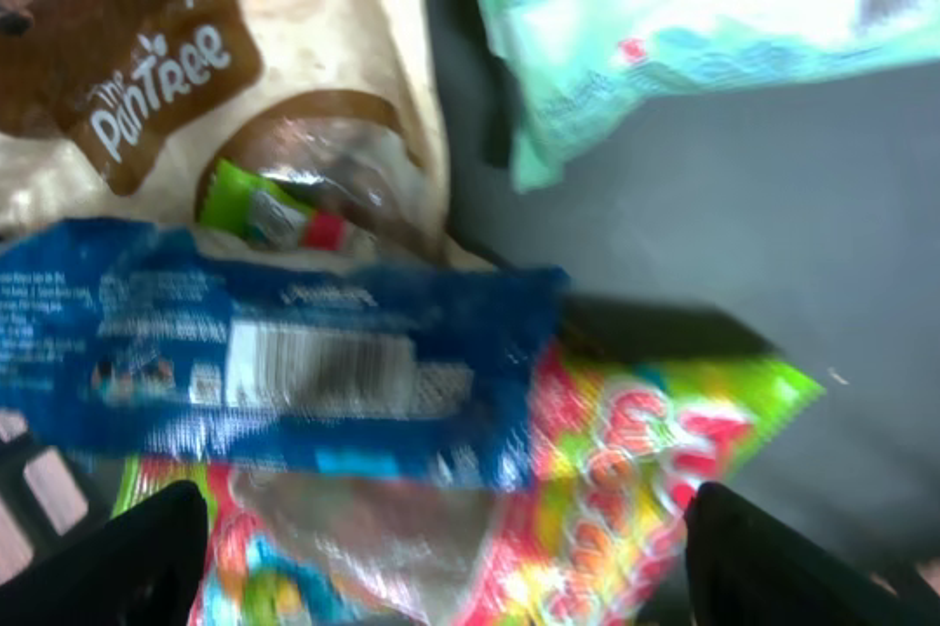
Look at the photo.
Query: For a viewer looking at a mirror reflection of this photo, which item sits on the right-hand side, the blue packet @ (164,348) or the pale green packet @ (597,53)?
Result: The blue packet.
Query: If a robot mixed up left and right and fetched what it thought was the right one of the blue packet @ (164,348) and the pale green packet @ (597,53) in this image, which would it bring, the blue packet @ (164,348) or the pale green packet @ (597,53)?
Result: The blue packet.
